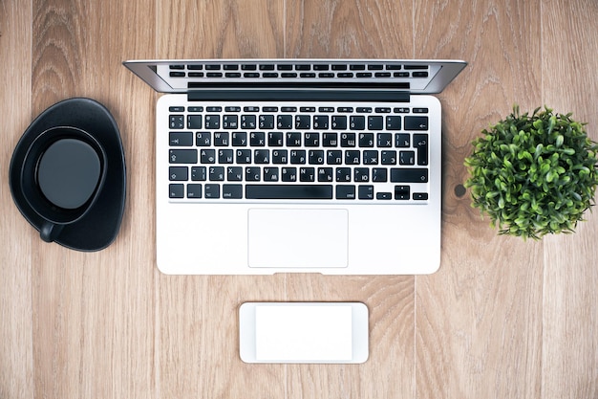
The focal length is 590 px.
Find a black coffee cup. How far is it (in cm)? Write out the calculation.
Pixel: (62, 177)
Endpoints: (47, 241), (74, 127)
Size in pixels = sqrt((74 - 47)^2 + (241 - 127)^2) = 117 px
True size: about 12.3 cm
Depth = focal length * true size / size in pixels = 590 * 12.3 / 117 = 62.0 cm
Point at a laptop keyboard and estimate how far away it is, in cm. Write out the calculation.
Pixel: (298, 152)
Endpoints: (170, 152), (428, 154)
Size in pixels = sqrt((428 - 170)^2 + (154 - 152)^2) = 258 px
True size: about 27.0 cm
Depth = focal length * true size / size in pixels = 590 * 27.0 / 258 = 61.7 cm
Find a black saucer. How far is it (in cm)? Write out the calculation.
Pixel: (112, 188)
Endpoints: (66, 99), (93, 249)
Size in pixels = sqrt((93 - 66)^2 + (249 - 99)^2) = 152 px
True size: about 16.2 cm
Depth = focal length * true size / size in pixels = 590 * 16.2 / 152 = 62.9 cm
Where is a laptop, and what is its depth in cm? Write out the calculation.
Pixel: (298, 166)
Endpoints: (158, 163), (438, 166)
Size in pixels = sqrt((438 - 158)^2 + (166 - 163)^2) = 280 px
True size: about 29.5 cm
Depth = focal length * true size / size in pixels = 590 * 29.5 / 280 = 62.2 cm
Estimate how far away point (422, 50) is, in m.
0.634
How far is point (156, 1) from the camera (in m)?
0.636
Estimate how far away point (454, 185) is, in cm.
63.0
